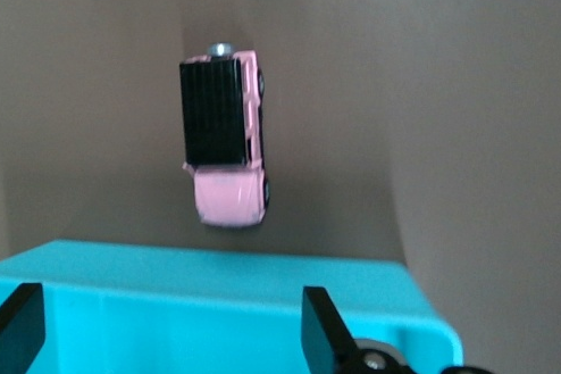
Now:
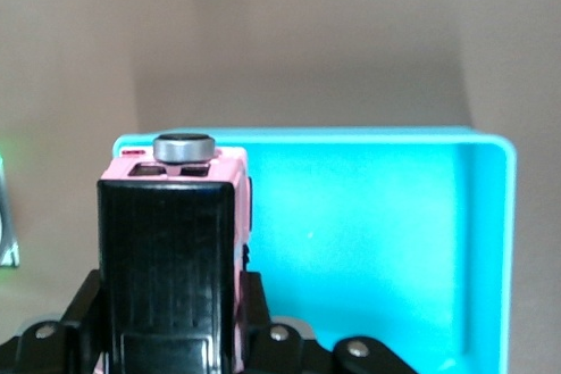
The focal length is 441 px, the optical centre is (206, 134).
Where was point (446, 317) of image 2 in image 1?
out of view
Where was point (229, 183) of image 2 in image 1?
moved
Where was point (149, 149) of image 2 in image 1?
moved
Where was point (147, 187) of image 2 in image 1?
moved
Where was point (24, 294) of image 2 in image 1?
out of view
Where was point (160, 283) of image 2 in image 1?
moved
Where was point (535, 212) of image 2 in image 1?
out of view
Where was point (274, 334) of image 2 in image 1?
on the gripper
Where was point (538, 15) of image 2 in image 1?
[478, 140]
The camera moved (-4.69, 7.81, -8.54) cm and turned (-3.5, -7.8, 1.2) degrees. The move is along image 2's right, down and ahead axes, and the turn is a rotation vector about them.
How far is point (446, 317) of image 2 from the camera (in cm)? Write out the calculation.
Same point in image 1: out of view, so can't triangulate
Estimated depth: about 41.0 cm
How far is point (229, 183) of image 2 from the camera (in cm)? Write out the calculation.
Same point in image 1: it moved, so can't triangulate
Estimated depth: about 13.5 cm
